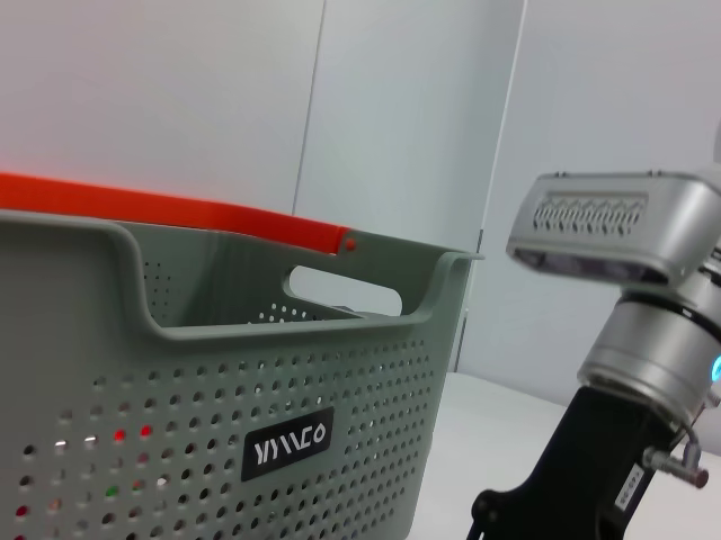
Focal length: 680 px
Estimate the real-world distance between the spot at pixel (249, 417) and the spot at pixel (68, 194). (in centimetres) Roughly is fine. -> They're about 26 cm apart.
is the camera less than 20 cm away from the storage bin @ (224, 429) -> No.
Let me know the depth of the spot at pixel (201, 519). (in centimetres) Roughly is fine. -> Somewhere near 27 cm.
